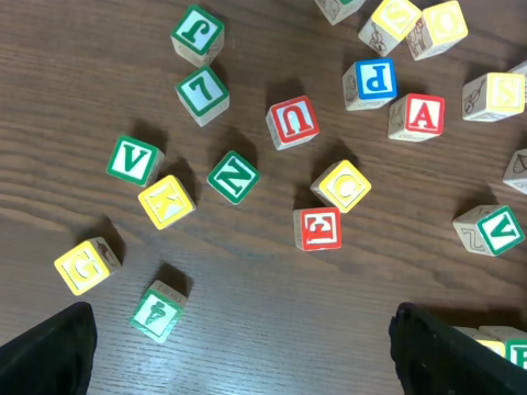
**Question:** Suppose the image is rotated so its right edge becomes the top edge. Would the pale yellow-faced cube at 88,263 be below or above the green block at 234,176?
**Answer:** Below

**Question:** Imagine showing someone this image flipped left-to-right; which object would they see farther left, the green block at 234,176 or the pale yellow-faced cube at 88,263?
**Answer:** The green block

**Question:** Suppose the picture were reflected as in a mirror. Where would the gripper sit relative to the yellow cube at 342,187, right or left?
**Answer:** Right

